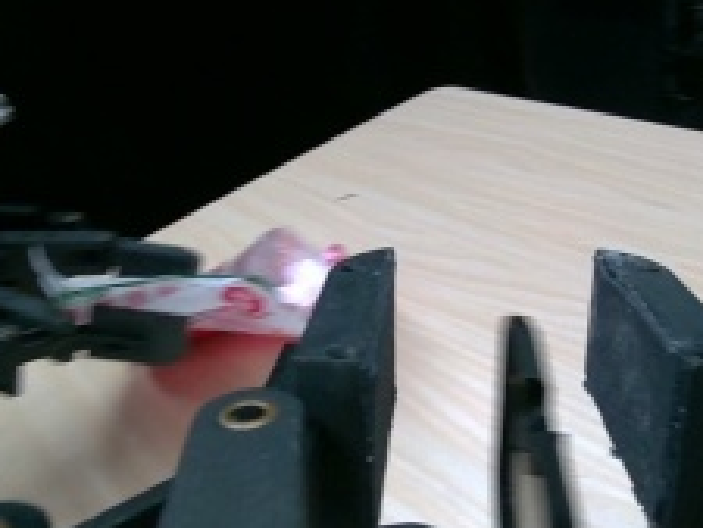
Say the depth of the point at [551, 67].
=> 158.1 cm.
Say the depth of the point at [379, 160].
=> 61.0 cm.
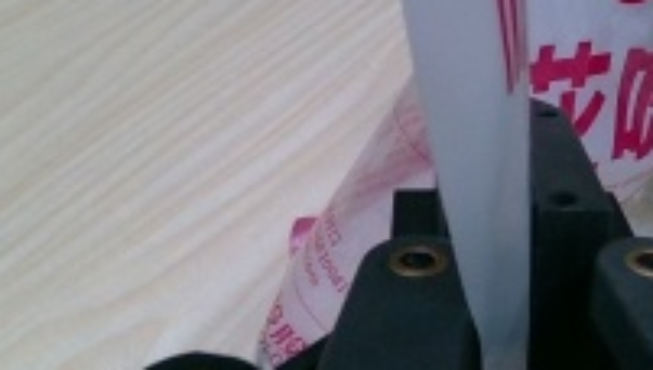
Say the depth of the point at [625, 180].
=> 14.9 cm.
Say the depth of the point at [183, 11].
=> 33.3 cm.
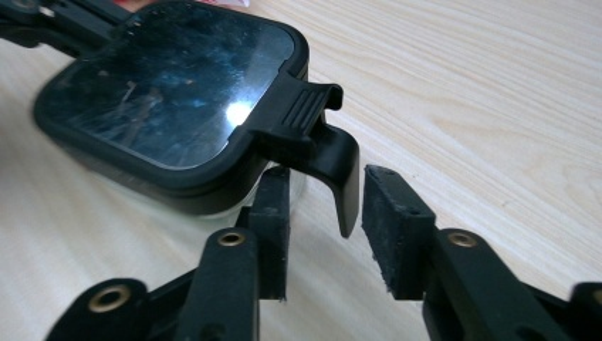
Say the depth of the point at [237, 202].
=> 8.3 cm.
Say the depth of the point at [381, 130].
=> 19.4 cm.
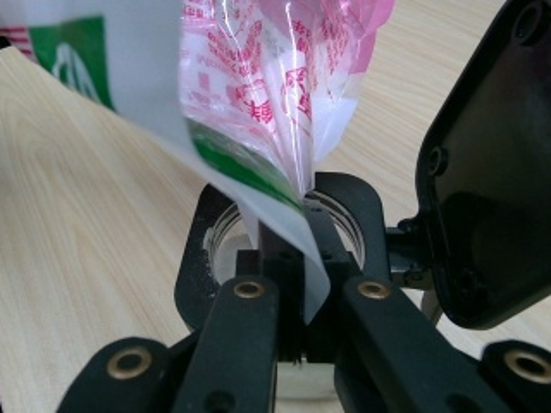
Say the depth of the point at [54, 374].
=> 18.8 cm.
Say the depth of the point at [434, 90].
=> 33.5 cm.
